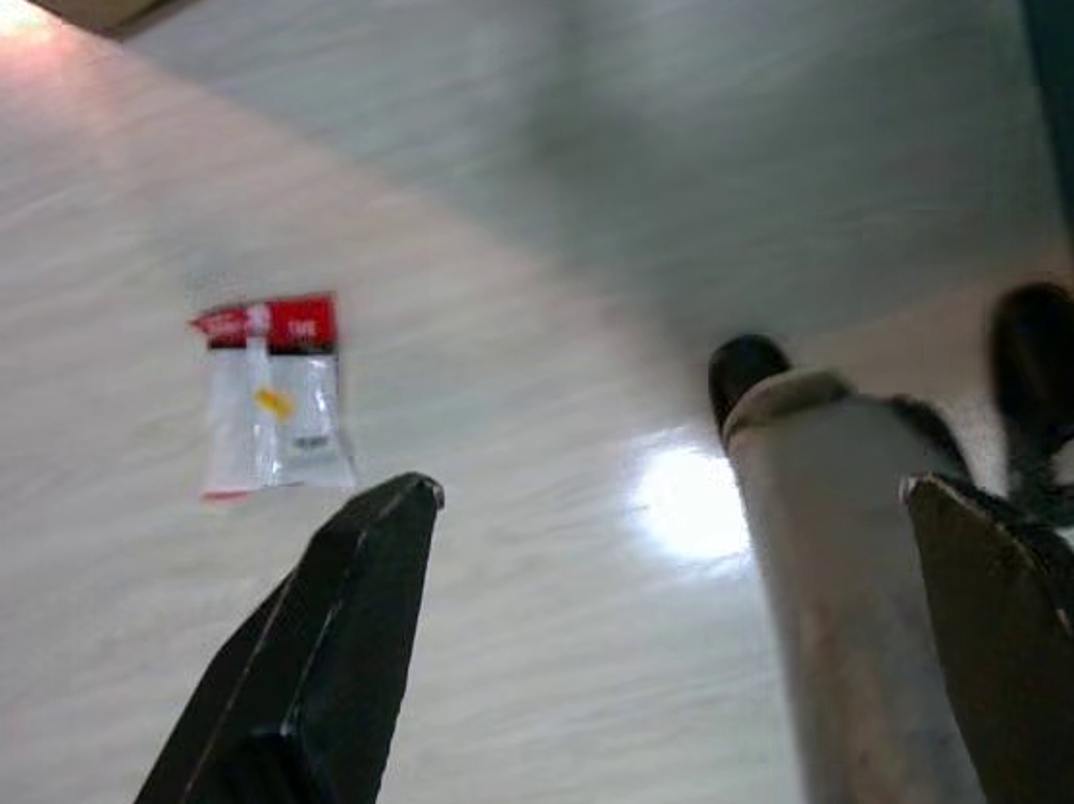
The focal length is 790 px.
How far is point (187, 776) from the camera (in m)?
0.064
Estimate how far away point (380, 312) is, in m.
0.637
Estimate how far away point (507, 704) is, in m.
0.696
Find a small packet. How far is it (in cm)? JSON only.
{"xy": [276, 435], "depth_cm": 65.5}
